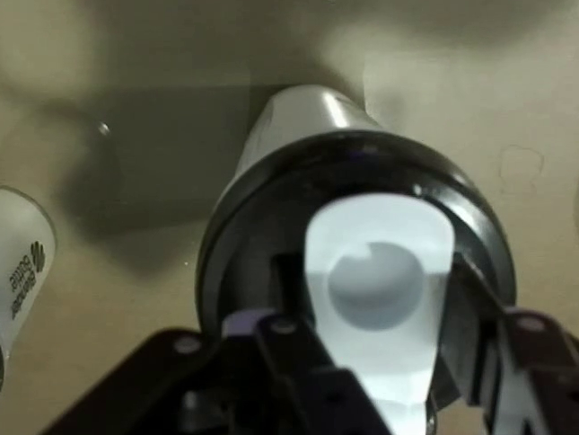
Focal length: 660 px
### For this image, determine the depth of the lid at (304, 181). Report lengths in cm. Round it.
17 centimetres.

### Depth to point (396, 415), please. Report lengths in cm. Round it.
17 centimetres.

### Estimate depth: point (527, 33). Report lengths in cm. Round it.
36 centimetres.

